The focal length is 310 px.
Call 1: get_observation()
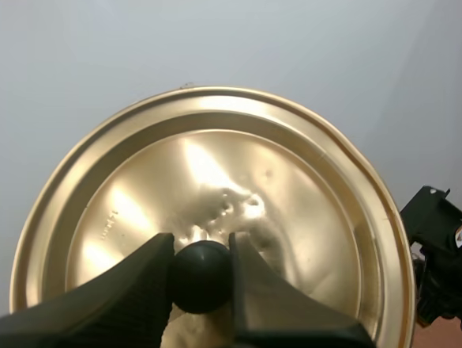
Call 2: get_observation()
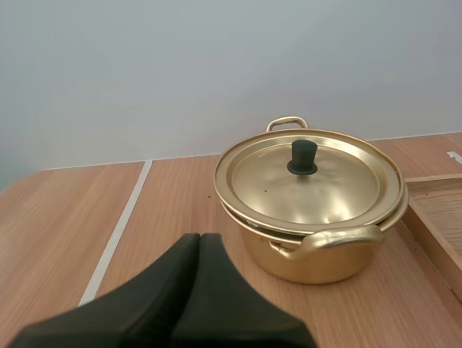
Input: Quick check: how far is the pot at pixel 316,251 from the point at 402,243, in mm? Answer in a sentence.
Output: The distance is about 154 mm.
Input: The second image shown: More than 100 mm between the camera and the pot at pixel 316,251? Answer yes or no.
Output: yes
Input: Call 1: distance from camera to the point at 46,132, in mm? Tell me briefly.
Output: Roughly 372 mm from the viewpoint.
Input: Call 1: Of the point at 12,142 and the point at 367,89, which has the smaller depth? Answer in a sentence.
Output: The point at 12,142 is nearer.
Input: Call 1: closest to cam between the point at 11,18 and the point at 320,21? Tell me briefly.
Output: The point at 11,18.
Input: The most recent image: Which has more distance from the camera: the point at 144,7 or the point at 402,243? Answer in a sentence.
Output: I'd go with the point at 144,7.
